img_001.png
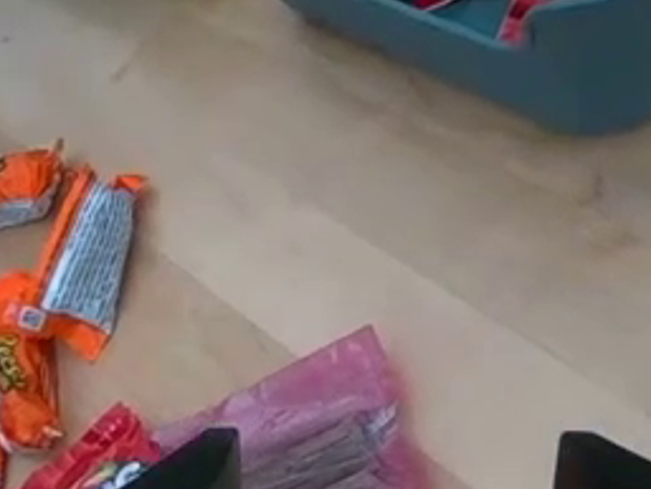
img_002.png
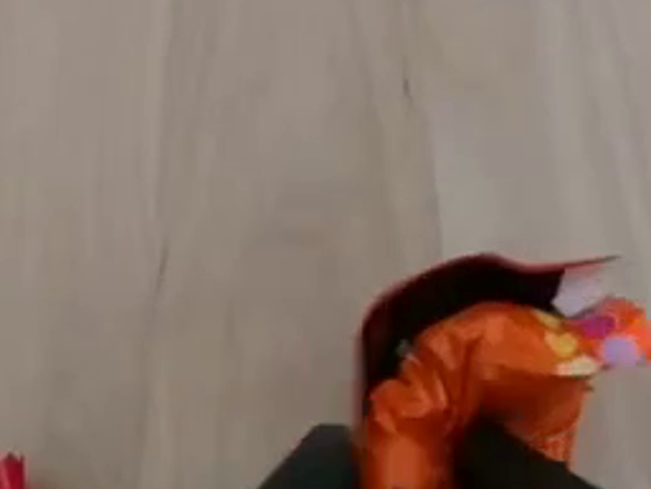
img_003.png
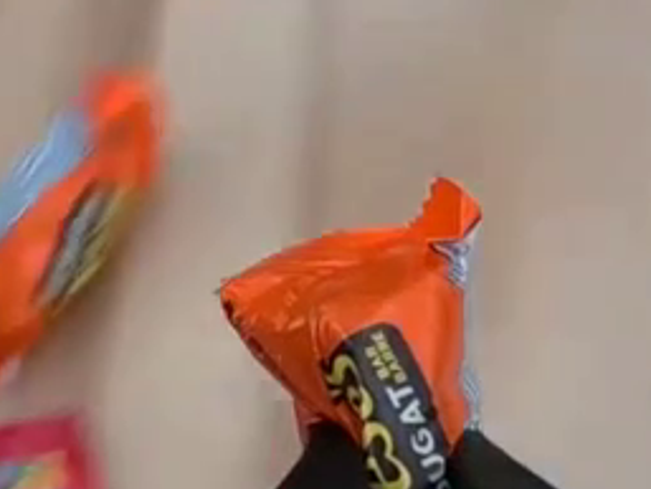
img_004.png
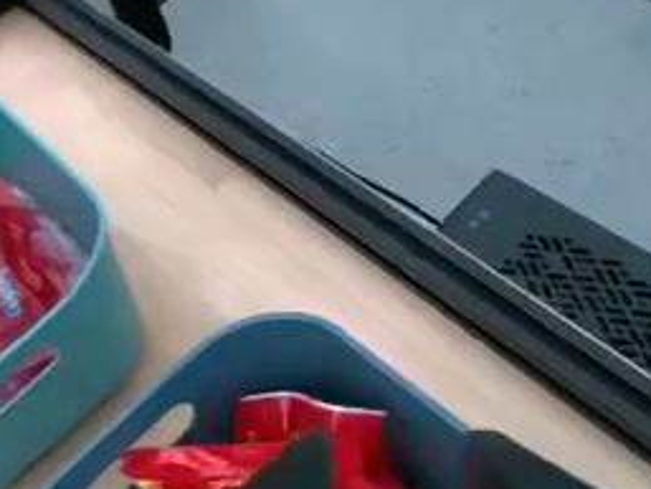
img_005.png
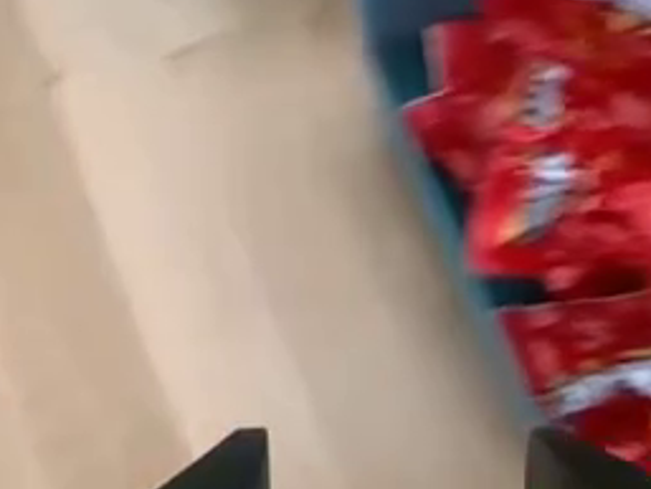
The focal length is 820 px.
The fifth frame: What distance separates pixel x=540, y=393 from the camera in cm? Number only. 26.0
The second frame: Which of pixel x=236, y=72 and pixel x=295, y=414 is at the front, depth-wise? pixel x=295, y=414
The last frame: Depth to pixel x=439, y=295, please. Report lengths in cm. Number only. 29.9
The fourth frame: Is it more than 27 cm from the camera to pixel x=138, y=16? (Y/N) Y
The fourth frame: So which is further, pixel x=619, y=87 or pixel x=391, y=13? pixel x=391, y=13
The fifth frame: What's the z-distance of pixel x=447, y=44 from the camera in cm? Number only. 30.7
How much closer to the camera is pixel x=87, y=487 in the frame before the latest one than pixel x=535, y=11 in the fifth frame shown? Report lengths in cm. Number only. 4.4
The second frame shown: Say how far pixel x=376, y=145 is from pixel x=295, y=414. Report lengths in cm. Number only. 4.5
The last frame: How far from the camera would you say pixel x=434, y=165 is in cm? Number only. 30.2
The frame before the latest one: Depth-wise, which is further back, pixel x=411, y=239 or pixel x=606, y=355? pixel x=411, y=239
